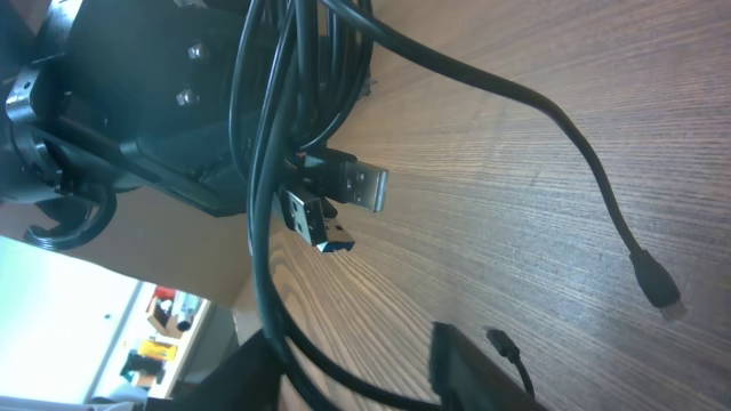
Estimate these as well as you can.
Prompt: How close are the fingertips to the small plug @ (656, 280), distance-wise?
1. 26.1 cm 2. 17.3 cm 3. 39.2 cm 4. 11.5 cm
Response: 2. 17.3 cm

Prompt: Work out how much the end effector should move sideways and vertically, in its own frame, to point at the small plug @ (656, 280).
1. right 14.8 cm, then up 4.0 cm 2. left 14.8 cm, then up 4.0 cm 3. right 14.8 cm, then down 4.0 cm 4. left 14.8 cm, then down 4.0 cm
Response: 3. right 14.8 cm, then down 4.0 cm

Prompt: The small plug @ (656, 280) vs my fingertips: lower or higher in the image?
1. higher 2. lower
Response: 1. higher

